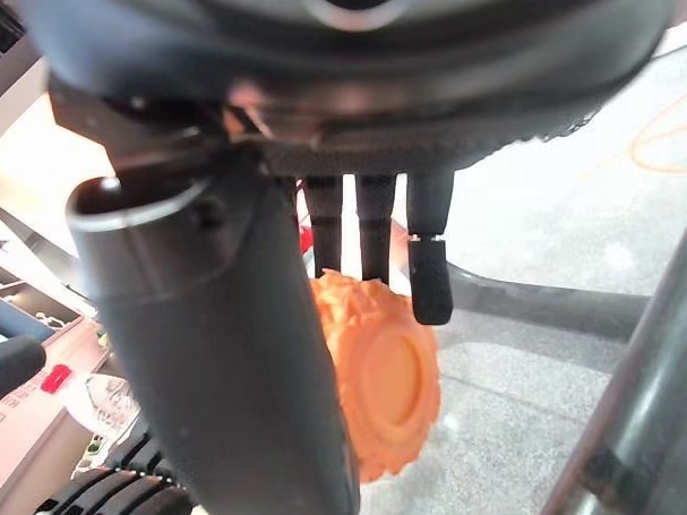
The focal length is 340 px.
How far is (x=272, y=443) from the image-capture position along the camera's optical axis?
0.065 meters

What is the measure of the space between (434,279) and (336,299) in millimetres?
39

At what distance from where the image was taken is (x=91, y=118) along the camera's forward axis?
5.1 centimetres

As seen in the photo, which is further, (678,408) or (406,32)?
(678,408)

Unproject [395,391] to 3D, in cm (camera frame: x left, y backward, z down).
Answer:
(-1.9, -12.3, 4.9)

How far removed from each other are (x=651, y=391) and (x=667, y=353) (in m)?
0.020

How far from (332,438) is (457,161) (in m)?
0.064

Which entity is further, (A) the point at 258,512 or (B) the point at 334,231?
(B) the point at 334,231

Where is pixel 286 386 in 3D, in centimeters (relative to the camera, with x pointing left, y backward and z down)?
(1.1, -6.3, 2.4)

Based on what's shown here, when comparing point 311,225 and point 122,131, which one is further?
point 311,225

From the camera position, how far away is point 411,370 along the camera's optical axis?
0.423ft

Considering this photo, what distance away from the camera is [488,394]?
1.930 feet

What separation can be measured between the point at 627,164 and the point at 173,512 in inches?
15.08

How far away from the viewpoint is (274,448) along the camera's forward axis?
2.59 inches

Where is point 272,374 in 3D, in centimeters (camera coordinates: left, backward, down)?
(1.3, -6.1, 2.1)

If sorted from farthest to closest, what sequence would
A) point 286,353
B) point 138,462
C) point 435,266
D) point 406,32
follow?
point 138,462 → point 435,266 → point 286,353 → point 406,32

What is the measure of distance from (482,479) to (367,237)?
53.9 cm

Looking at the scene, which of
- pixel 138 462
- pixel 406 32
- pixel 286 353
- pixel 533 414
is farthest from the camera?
pixel 533 414

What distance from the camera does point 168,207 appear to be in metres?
0.047

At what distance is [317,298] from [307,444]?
2.40 inches

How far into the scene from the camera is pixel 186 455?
0.205 feet

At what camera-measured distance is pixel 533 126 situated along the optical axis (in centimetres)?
5.3

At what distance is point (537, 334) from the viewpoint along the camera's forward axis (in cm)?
59.4
